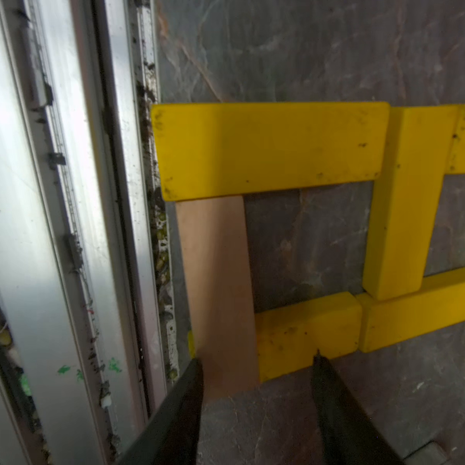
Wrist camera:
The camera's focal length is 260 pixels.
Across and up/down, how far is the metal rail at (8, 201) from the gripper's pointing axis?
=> To line the gripper up with the metal rail at (8, 201) in its own frame, it should move 8.6 centimetres left and 5.5 centimetres up.
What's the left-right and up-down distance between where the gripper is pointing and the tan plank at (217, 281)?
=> Correction is 1.6 centimetres left and 2.3 centimetres up.
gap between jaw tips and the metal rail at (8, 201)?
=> Distance is 10.4 centimetres.
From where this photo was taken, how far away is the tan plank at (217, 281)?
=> The tan plank at (217, 281) sits about 10.5 centimetres away.
